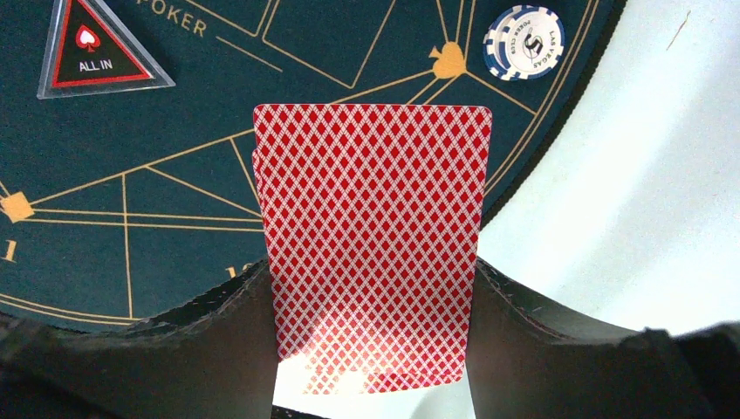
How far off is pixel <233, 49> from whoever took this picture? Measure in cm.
About 21.9cm from the camera.
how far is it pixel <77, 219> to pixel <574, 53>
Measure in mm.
Around 341mm.
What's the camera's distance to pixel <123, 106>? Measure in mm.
About 223mm.
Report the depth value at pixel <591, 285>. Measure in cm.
Looks like 31.2cm.
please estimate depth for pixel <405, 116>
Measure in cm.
The depth is 9.9cm.
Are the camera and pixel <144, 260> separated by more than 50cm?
No.
